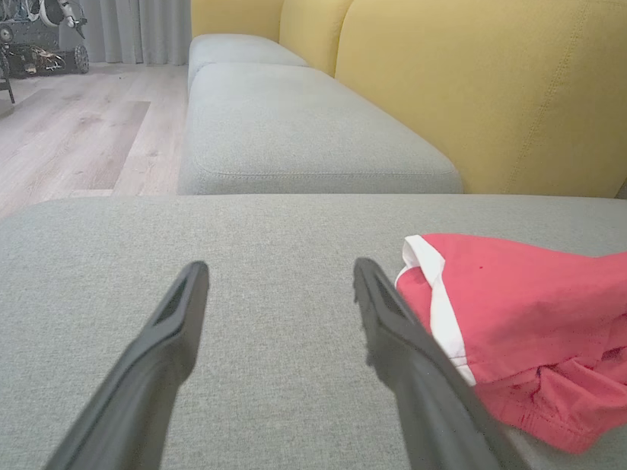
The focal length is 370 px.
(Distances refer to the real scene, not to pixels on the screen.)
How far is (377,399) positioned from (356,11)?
147.7 centimetres

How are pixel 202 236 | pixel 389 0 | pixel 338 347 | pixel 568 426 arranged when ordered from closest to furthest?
pixel 568 426, pixel 338 347, pixel 202 236, pixel 389 0

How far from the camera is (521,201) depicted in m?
0.564

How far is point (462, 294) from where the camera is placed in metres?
0.253

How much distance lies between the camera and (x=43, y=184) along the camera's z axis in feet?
3.948

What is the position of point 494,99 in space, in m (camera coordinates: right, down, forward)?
(0.354, -0.267, 0.757)

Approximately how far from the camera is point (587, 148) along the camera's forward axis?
0.720 meters

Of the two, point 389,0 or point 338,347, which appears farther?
point 389,0

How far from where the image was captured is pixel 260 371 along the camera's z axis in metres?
0.257

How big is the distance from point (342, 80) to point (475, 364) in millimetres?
1498

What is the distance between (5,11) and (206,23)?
1611mm

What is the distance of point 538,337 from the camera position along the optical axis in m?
0.247

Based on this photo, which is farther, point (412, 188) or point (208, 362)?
point (412, 188)

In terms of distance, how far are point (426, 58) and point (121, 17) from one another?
3.225 meters

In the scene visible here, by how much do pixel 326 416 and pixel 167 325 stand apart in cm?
19.1

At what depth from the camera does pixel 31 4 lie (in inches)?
99.17

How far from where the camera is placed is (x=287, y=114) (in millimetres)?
854

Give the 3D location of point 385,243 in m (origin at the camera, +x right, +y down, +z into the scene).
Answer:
(0.076, 0.009, 0.406)

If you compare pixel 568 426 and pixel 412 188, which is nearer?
pixel 568 426

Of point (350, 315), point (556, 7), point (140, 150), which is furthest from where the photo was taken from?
point (140, 150)

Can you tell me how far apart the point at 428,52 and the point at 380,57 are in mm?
293

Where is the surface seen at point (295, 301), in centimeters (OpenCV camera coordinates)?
(-1.5, 5.7, 31.5)

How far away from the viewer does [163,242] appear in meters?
0.370
